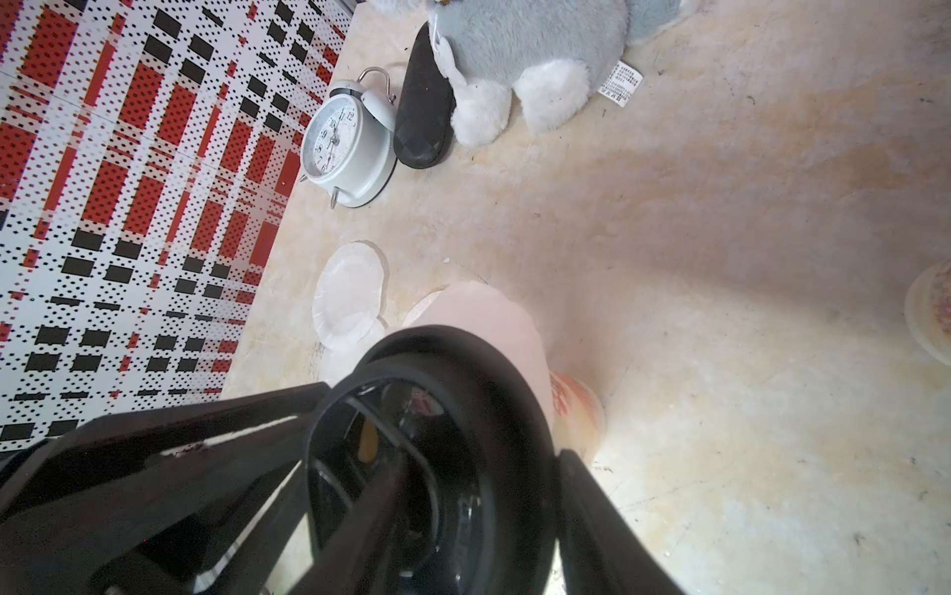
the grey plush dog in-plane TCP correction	4.0 centimeters right and 12.9 centimeters up.
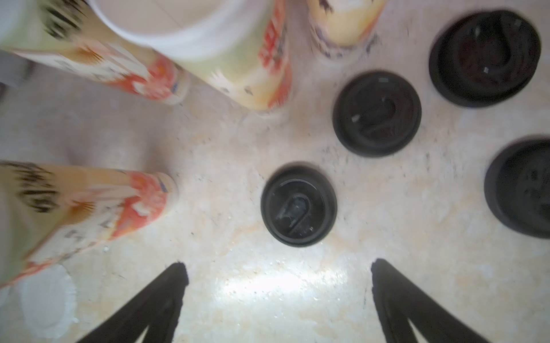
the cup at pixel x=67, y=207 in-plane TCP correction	15.3 centimeters left and 0.2 centimeters up.
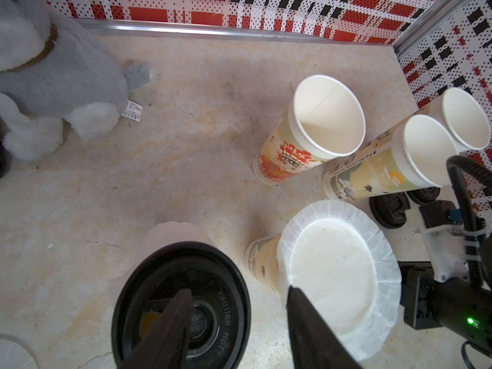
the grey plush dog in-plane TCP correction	19.7 centimeters left and 8.4 centimeters up.
